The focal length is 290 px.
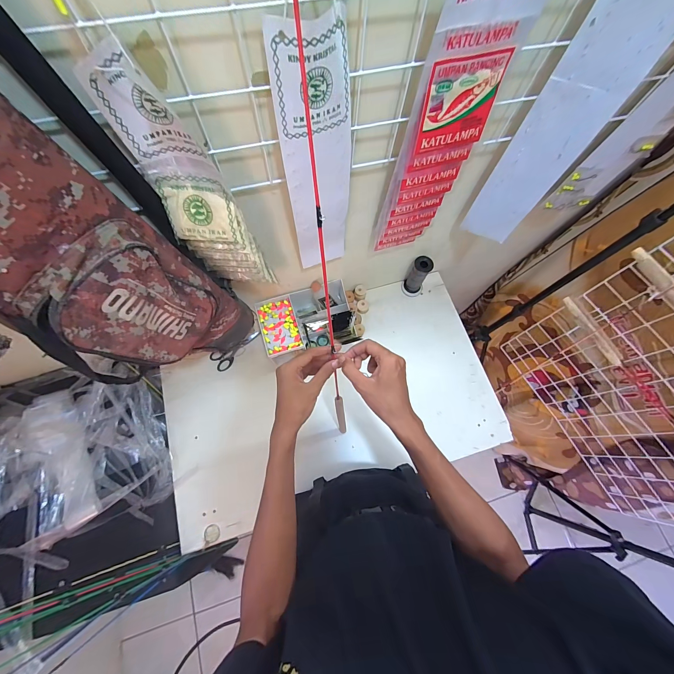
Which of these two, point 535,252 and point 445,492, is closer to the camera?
point 445,492

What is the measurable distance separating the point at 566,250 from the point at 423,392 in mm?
559

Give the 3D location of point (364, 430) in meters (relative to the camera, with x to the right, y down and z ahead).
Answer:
(0.066, 0.229, 0.704)

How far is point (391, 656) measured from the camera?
21.0 centimetres

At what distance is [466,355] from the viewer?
0.770 metres

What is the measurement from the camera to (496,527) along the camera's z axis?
36.5 cm

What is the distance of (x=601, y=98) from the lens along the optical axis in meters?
0.368

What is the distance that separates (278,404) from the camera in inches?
16.26

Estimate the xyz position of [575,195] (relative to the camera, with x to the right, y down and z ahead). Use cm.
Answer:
(51.1, -30.3, 61.6)

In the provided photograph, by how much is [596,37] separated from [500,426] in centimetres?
69.3

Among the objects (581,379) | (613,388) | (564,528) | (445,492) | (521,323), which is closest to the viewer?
(445,492)

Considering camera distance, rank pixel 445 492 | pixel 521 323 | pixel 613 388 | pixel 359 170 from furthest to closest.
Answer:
pixel 521 323 > pixel 613 388 > pixel 359 170 > pixel 445 492

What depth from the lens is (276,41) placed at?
0.261m

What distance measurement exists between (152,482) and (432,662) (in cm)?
65.0

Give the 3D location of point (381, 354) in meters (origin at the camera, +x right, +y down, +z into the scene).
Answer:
(0.061, 0.025, 0.398)

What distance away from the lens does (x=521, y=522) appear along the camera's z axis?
129.2 centimetres

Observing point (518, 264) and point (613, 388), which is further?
point (518, 264)

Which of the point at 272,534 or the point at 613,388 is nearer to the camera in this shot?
the point at 272,534

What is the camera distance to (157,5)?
231mm

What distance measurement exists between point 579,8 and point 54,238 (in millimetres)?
599

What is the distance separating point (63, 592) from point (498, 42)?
34.42 inches

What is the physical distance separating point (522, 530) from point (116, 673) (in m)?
1.655

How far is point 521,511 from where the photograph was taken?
4.255 feet
